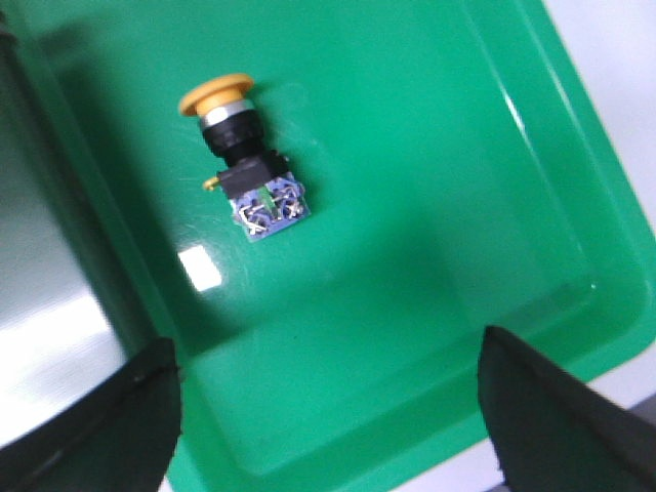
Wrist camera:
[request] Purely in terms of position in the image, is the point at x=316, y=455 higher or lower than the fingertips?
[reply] Lower
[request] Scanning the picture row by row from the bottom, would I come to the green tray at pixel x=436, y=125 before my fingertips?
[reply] No
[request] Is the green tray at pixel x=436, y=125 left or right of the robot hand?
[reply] Right
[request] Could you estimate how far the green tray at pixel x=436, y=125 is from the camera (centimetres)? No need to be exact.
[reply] 28 cm
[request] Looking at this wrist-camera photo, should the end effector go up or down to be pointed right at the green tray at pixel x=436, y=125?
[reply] Up
